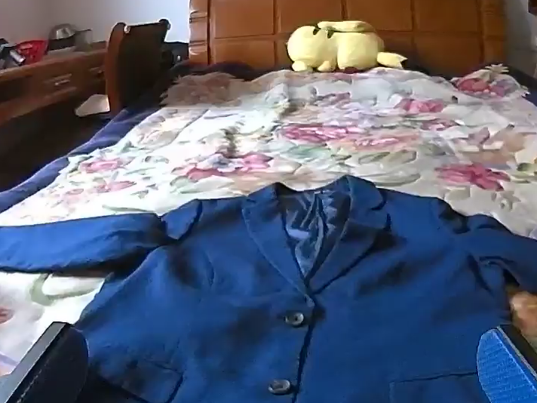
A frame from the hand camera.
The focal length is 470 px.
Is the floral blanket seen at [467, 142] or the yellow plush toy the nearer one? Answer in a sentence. The floral blanket is nearer.
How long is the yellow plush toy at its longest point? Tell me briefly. 1.2 ft.
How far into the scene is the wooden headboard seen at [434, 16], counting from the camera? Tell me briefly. Roughly 6.0 ft from the viewpoint.
